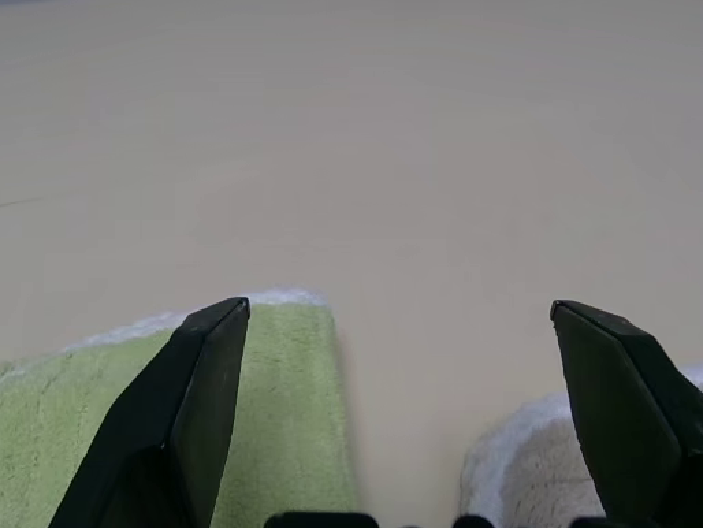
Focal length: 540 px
In camera coordinates, pixel [408, 110] has a depth of 418 millimetres.
A string stretched from pixel [300, 92] to pixel [55, 251] would measure 240 millimetres.
The estimated depth of pixel [300, 92] from the camera is 458 millimetres.
From where the picture was taken, pixel [216, 93] is about 472 millimetres away.
The estimated depth of pixel [107, 95] from the camera is 488 millimetres.
